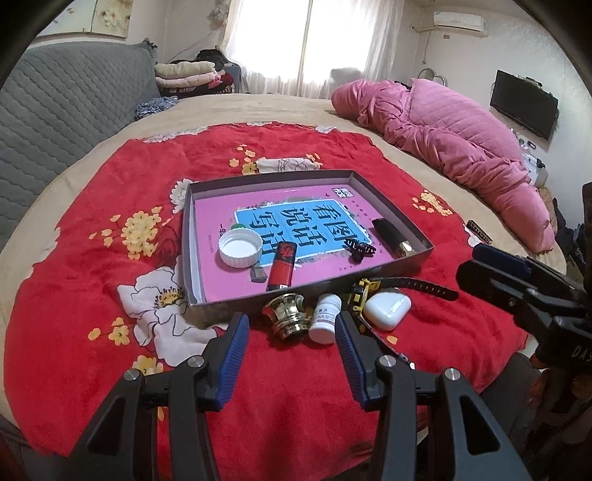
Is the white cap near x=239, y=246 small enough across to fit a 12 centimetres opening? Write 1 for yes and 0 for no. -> 1
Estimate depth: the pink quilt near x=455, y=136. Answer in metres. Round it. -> approx. 0.61 metres
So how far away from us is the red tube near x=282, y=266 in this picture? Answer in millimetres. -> approx. 244 millimetres
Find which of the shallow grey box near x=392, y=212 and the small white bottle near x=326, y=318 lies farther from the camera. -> the shallow grey box
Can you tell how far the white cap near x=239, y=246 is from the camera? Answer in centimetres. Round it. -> approx. 26 centimetres
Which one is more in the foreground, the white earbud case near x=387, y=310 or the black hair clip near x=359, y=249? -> the white earbud case
